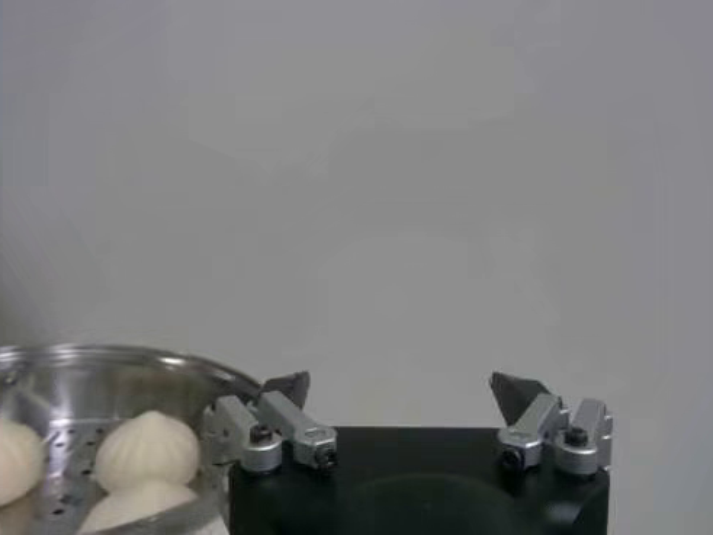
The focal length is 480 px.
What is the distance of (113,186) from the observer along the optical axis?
0.810 metres

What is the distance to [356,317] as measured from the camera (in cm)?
57.5

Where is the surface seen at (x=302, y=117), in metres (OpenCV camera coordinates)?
(-0.068, -0.192, 0.614)

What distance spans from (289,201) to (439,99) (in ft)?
0.757

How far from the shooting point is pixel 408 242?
21.23 inches

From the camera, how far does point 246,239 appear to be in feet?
2.187

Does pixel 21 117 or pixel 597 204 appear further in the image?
pixel 21 117

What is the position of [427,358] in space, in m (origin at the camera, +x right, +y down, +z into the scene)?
(0.080, 0.101, 0.527)

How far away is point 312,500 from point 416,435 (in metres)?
0.047

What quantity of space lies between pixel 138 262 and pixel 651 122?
2.385 feet

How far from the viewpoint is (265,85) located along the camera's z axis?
0.646m

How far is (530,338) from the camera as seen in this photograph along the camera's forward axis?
46.8cm

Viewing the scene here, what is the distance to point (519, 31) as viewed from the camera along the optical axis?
469 millimetres

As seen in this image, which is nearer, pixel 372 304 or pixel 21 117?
pixel 372 304

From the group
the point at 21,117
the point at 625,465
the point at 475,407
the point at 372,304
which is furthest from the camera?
the point at 21,117

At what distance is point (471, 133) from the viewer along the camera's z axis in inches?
19.57

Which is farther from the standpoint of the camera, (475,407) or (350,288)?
(350,288)

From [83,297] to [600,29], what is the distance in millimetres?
870

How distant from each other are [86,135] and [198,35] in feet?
0.968

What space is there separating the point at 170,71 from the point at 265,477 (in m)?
0.743

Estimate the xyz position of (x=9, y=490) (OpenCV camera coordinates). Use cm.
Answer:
(-24.1, 15.5, 34.0)

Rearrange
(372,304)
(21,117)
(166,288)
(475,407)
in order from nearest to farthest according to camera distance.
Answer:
(475,407) < (372,304) < (166,288) < (21,117)

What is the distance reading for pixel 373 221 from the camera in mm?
562
